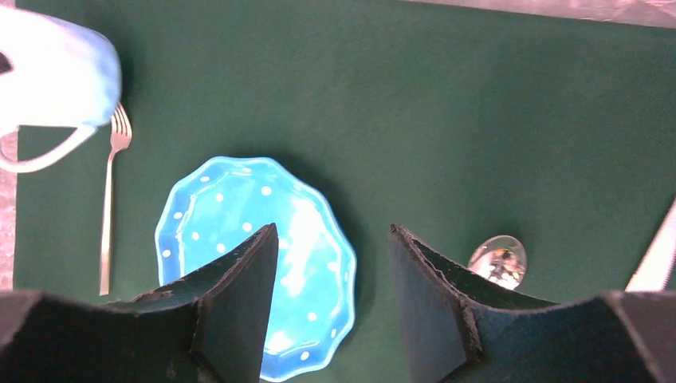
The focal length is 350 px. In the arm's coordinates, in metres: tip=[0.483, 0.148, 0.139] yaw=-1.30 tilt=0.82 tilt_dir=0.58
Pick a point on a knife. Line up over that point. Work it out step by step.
Knife: at (649, 279)
Spot straight below the gripper: (384, 196)
Error right in the image ≈ 0.169 m
Error up in the image ≈ -0.046 m
Image right, in the arm's axes = (cos(yaw), sin(yaw)) = (cos(-1.30), sin(-1.30)) = (0.267, -0.964)
Image up, in the arm's axes = (-sin(yaw), cos(yaw)) = (0.964, 0.267)
Move = error right * image right + error up * image up = 0.169 * (0.267, -0.964) + (-0.046) * (0.964, 0.267) = (0.001, -0.175) m
New position = tip + move = (0.483, 0.148) + (0.001, -0.175) = (0.484, -0.027) m
Distance to move = sqrt(0.001^2 + (-0.175)^2) = 0.175 m
Lined up before the move (within 0.02 m)? 0.175 >= 0.02, so no
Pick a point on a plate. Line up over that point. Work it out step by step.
Plate: at (240, 193)
Spot straight below the gripper: (384, 196)
Error right in the image ≈ -0.124 m
Error up in the image ≈ -0.001 m
Image right, in the arm's axes = (cos(yaw), sin(yaw)) = (cos(-1.30), sin(-1.30)) = (0.267, -0.964)
Image up, in the arm's axes = (-sin(yaw), cos(yaw)) = (0.964, 0.267)
Move = error right * image right + error up * image up = -0.124 * (0.267, -0.964) + (-0.001) * (0.964, 0.267) = (-0.034, 0.119) m
New position = tip + move = (0.483, 0.148) + (-0.034, 0.119) = (0.449, 0.267) m
Distance to move = sqrt((-0.034)^2 + 0.119^2) = 0.124 m
Lined up before the move (within 0.02 m)? 0.124 >= 0.02, so no
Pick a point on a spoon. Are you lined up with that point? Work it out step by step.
Spoon: at (498, 257)
Spot straight below the gripper: (384, 196)
Error right in the image ≈ 0.080 m
Error up in the image ≈ -0.035 m
Image right, in the arm's axes = (cos(yaw), sin(yaw)) = (cos(-1.30), sin(-1.30)) = (0.267, -0.964)
Image up, in the arm's axes = (-sin(yaw), cos(yaw)) = (0.964, 0.267)
Move = error right * image right + error up * image up = 0.080 * (0.267, -0.964) + (-0.035) * (0.964, 0.267) = (-0.012, -0.086) m
New position = tip + move = (0.483, 0.148) + (-0.012, -0.086) = (0.471, 0.062) m
Distance to move = sqrt((-0.012)^2 + (-0.086)^2) = 0.087 m
Lined up (within 0.02 m)? 0.087 >= 0.02, so no
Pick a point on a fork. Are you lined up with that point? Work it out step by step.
Fork: at (120, 127)
Spot straight below the gripper: (384, 196)
Error right in the image ≈ -0.266 m
Error up in the image ≈ 0.059 m
Image right, in the arm's axes = (cos(yaw), sin(yaw)) = (cos(-1.30), sin(-1.30)) = (0.267, -0.964)
Image up, in the arm's axes = (-sin(yaw), cos(yaw)) = (0.964, 0.267)
Move = error right * image right + error up * image up = -0.266 * (0.267, -0.964) + 0.059 * (0.964, 0.267) = (-0.014, 0.272) m
New position = tip + move = (0.483, 0.148) + (-0.014, 0.272) = (0.469, 0.420) m
Distance to move = sqrt((-0.014)^2 + 0.272^2) = 0.272 m
Lined up (within 0.02 m)? 0.272 >= 0.02, so no
